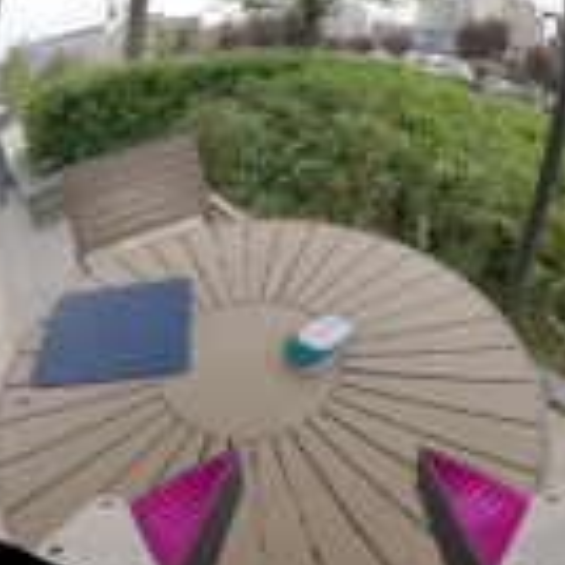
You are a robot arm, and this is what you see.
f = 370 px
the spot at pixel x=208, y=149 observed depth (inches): 105.1
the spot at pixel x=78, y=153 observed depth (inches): 110.4
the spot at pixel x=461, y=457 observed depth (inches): 13.0
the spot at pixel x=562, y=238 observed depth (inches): 47.2
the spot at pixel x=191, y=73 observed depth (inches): 125.1
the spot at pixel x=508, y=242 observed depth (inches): 55.8
